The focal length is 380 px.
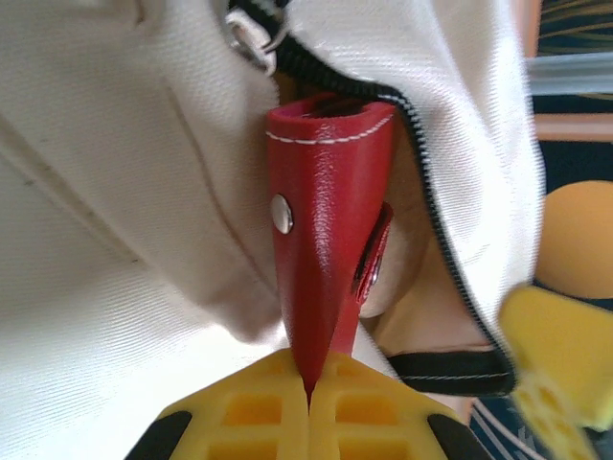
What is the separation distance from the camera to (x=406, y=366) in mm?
158

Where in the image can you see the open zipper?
(431, 192)

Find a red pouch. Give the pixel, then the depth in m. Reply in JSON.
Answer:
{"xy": [326, 211], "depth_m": 0.063}

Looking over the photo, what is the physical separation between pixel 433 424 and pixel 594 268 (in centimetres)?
64.5

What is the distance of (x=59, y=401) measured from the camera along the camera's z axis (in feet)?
0.333

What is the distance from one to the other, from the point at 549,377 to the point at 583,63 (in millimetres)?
660

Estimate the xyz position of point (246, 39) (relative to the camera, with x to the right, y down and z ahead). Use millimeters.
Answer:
(-10, -32, 62)

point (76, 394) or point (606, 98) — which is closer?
point (76, 394)

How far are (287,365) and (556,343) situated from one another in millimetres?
83

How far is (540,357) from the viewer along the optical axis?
11.1 centimetres

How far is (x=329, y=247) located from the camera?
0.065m

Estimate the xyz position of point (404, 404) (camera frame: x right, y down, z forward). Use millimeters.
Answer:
(18, 31, 67)

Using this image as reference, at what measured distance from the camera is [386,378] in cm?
7.7

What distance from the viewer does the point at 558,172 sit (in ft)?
1.957

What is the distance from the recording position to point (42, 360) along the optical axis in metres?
0.097

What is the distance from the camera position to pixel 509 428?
56.5 centimetres

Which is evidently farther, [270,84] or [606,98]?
[606,98]

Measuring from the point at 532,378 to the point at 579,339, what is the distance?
18 mm

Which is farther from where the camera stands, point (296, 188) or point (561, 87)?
point (561, 87)
